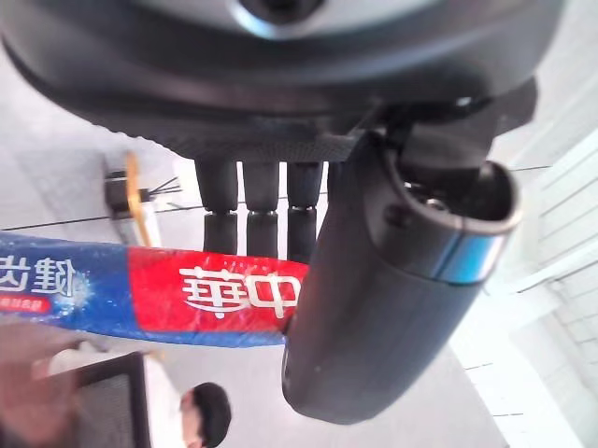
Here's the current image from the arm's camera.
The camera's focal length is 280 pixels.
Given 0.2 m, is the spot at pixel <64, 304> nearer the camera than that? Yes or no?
Yes
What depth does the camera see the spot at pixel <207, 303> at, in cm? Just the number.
10.1
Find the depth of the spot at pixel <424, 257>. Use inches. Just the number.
1.9
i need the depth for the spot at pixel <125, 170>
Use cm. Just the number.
48.7
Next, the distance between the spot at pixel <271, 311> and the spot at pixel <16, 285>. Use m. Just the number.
0.088
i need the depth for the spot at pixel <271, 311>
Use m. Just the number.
0.102
